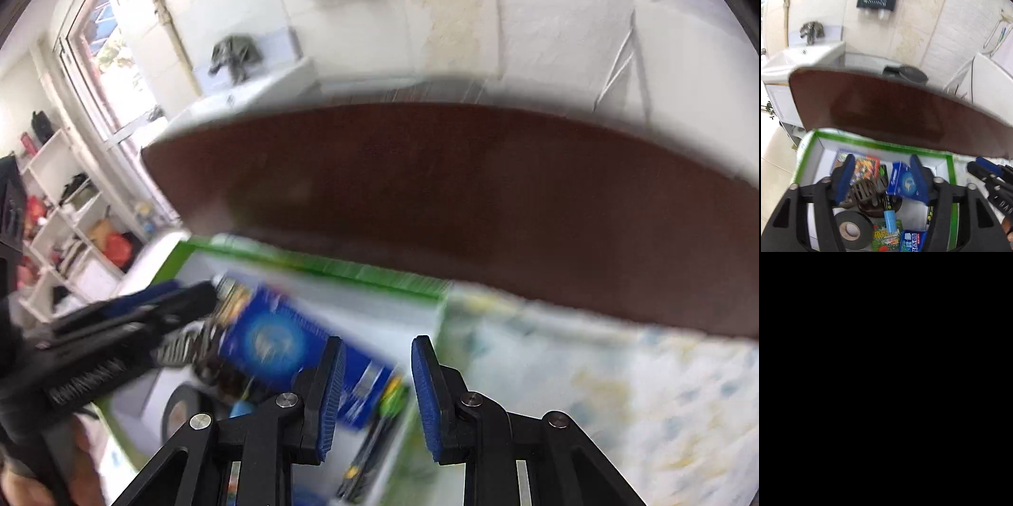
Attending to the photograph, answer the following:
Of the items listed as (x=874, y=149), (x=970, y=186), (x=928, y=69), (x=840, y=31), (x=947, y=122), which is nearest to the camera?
(x=970, y=186)

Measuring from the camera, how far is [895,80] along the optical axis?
144 mm

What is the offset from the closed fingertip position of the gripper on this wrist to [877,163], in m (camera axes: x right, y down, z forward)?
(-0.014, 0.038, 0.099)

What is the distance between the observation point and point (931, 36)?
1.480 feet

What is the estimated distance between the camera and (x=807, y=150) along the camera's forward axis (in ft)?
0.557

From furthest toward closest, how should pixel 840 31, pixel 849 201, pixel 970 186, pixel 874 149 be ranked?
1. pixel 840 31
2. pixel 874 149
3. pixel 849 201
4. pixel 970 186

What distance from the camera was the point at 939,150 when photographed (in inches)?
10.16

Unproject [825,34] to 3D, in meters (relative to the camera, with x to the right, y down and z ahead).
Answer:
(-0.320, -0.484, 0.419)

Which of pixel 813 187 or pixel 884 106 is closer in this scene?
pixel 813 187

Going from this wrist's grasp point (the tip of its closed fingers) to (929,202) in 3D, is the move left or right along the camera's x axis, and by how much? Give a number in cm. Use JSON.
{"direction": "right", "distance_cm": 3.1}

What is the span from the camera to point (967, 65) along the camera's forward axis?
51.0cm

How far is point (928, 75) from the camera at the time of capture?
638 millimetres

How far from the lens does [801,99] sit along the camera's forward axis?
17.1 cm

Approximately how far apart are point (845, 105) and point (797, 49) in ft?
2.127

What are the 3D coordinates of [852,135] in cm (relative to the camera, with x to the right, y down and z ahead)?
(-6.6, 1.7, 22.4)

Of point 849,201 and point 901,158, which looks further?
point 901,158

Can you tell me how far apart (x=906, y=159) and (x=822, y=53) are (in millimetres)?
537

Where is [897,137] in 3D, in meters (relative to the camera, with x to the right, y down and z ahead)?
(0.021, 0.023, 0.230)

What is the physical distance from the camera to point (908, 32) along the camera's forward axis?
45.2 centimetres

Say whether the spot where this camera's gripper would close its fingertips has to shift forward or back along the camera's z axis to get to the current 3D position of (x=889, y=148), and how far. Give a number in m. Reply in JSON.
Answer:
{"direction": "forward", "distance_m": 0.082}

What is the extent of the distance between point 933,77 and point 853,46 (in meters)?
0.496

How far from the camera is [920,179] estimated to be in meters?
0.084

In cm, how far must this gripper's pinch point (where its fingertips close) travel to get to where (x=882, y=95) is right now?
8.4

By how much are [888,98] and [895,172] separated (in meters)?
0.112

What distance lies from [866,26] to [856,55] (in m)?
0.177

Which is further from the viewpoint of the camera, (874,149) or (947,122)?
(874,149)

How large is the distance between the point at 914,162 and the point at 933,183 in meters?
0.031
